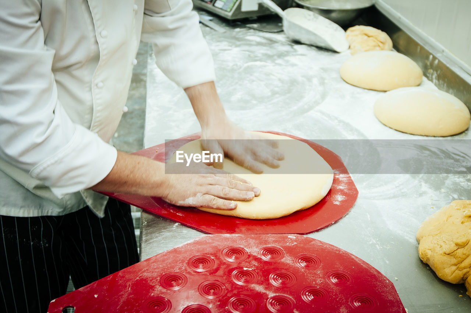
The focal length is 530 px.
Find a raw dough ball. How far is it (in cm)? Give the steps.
Pixel: (279, 180)
Endpoints: (170, 161), (332, 178)
Size in pixels = sqrt((332 - 170)^2 + (178 - 161)^2) = 163 px
Real size ≈ 31.0 cm
Depth = focal length * real size / size in pixels = 530 * 31.0 / 163 = 100.8 cm
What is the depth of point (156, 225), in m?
0.928
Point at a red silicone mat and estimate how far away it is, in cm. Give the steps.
Pixel: (246, 225)
Endpoints: (105, 193), (353, 203)
Size in pixels = sqrt((353 - 105)^2 + (203 - 193)^2) = 248 px
Real size ≈ 44.5 cm
Depth = focal length * real size / size in pixels = 530 * 44.5 / 248 = 95.1 cm
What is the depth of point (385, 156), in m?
1.136
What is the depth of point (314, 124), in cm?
127.3
